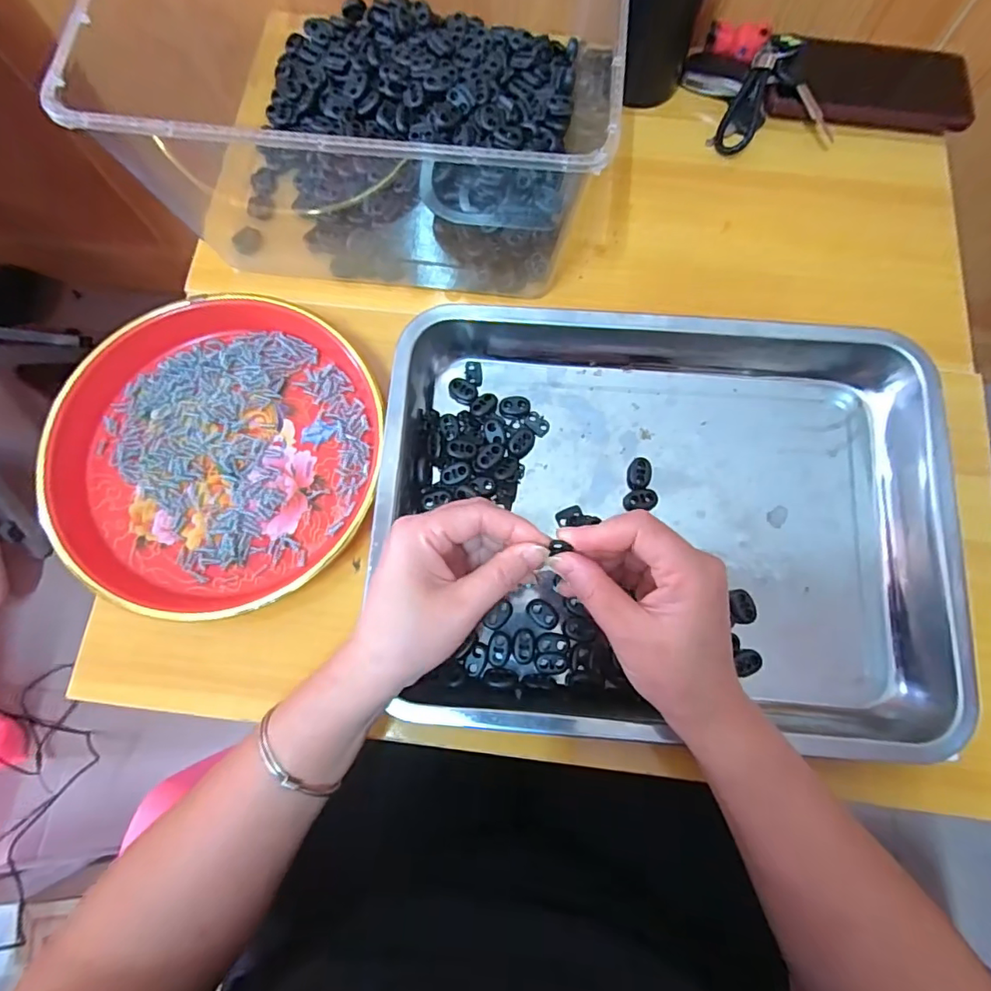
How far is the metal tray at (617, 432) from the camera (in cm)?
35.3
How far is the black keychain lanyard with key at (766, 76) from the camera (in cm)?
45.5
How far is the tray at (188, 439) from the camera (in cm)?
37.1
